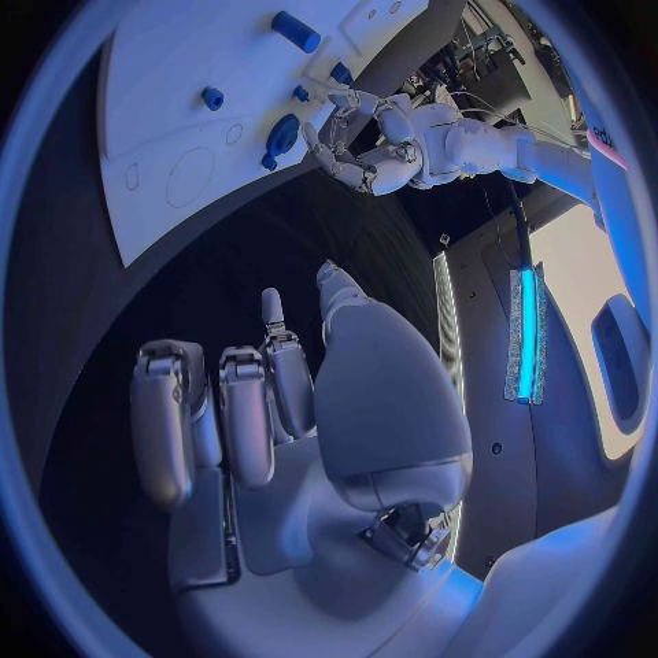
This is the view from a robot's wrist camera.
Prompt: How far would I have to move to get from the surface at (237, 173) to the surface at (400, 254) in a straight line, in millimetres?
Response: About 1692 mm, straight-line.

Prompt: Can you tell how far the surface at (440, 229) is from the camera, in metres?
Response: It's roughly 2.170 m from the lens.

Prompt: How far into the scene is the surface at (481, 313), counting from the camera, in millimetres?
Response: Its depth is about 1454 mm.

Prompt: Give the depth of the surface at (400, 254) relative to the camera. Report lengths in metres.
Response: Around 1.617 m.

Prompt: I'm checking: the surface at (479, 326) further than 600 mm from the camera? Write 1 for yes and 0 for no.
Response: 1

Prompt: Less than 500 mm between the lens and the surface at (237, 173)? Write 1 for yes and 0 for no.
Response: 1

